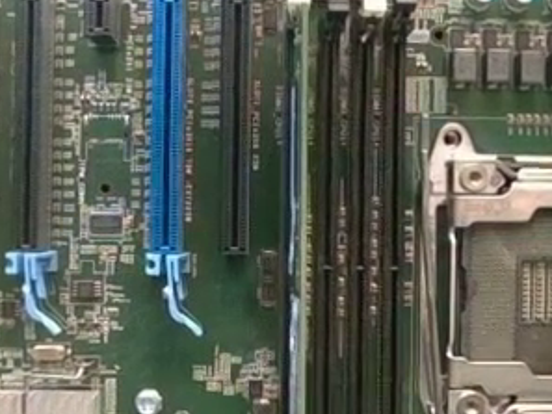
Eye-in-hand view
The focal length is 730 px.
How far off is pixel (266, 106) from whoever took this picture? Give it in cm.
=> 23.1
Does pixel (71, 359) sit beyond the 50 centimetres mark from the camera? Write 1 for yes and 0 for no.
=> 0
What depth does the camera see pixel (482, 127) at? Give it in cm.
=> 23.3
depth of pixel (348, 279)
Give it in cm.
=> 22.7
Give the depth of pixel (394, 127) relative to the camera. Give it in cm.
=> 23.0
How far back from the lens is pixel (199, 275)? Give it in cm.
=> 22.9
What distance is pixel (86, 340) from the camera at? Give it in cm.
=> 22.7
